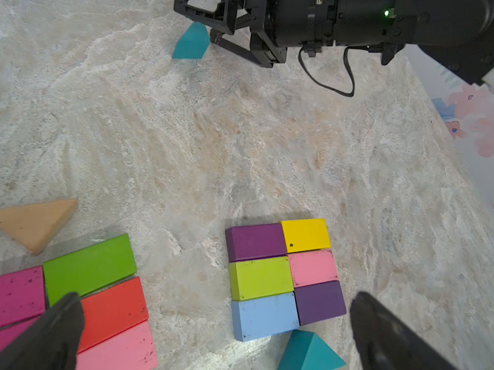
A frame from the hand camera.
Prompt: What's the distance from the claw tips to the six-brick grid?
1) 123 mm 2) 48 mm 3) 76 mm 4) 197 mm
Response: 4

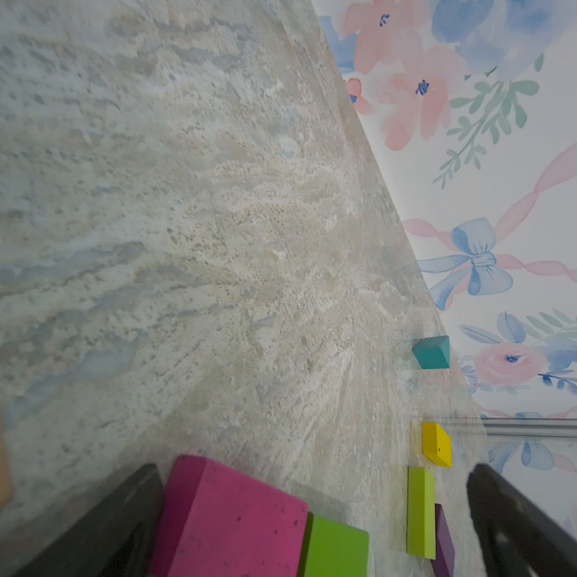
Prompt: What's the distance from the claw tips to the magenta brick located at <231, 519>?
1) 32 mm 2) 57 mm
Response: 1

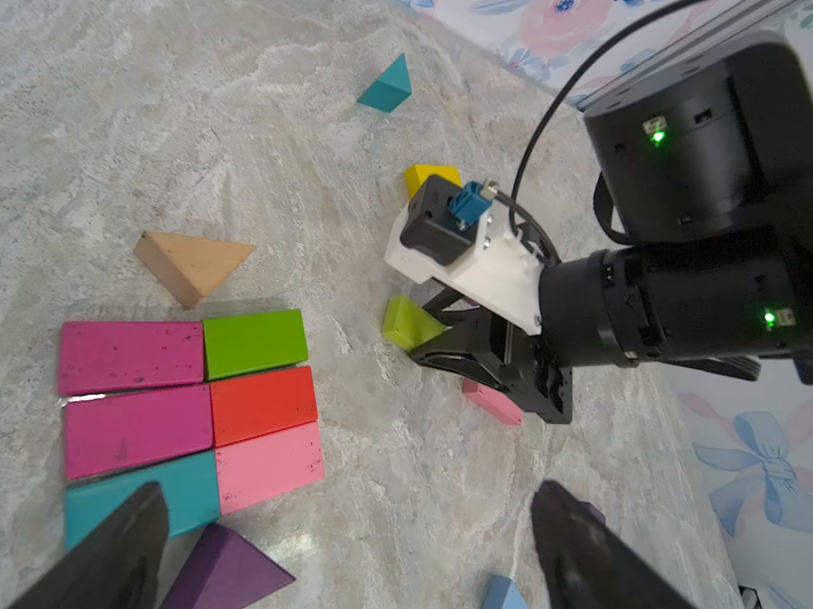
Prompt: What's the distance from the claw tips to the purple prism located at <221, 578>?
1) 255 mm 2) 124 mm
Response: 2

